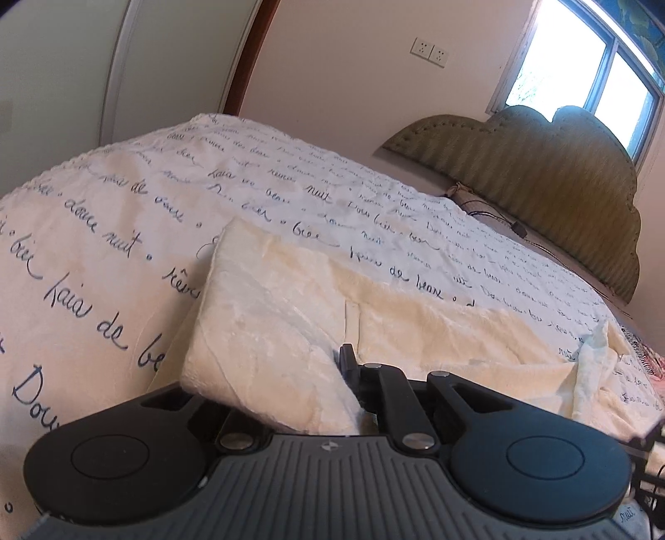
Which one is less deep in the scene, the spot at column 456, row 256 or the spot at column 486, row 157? spot at column 456, row 256
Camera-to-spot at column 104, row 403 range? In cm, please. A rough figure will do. 12
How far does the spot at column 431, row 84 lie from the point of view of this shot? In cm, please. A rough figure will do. 121
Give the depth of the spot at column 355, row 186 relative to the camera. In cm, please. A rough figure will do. 54
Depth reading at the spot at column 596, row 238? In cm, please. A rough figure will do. 141
